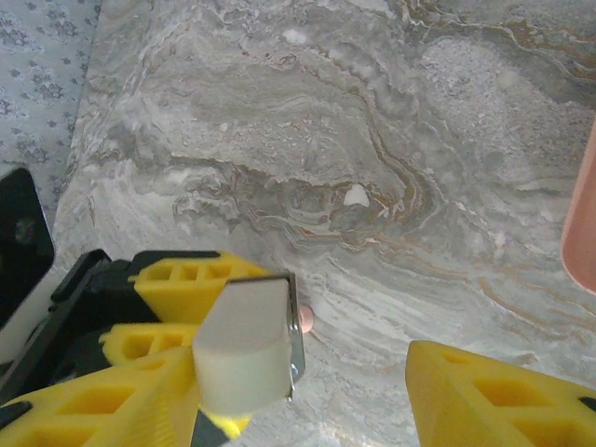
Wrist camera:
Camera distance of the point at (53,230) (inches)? roughly 22.6 inches
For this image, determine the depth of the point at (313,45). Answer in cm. roughly 33.4 centimetres
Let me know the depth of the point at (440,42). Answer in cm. roughly 26.6 centimetres
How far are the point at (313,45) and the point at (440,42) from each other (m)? roughly 0.118 metres
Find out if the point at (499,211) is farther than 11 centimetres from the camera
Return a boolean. true
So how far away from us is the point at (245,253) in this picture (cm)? roughly 33.9 centimetres
